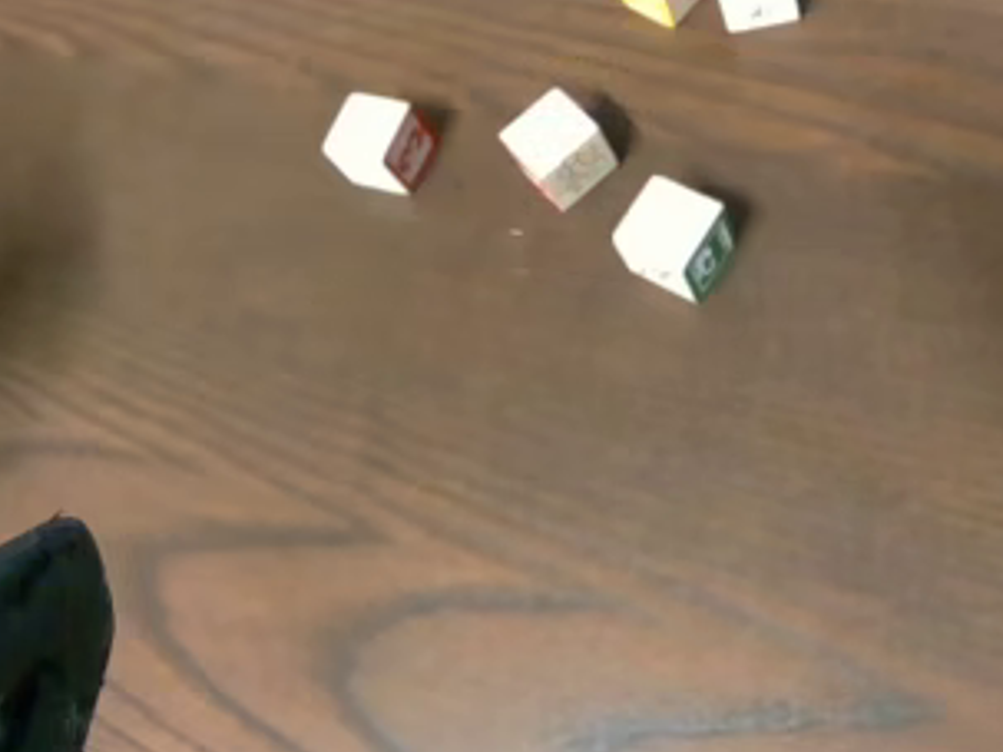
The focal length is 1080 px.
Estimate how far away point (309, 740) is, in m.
0.36
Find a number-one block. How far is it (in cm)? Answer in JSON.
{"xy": [382, 144], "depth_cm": 43.8}
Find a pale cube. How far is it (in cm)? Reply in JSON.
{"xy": [670, 233], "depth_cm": 38.2}
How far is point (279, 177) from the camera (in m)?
0.49
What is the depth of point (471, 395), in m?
0.41
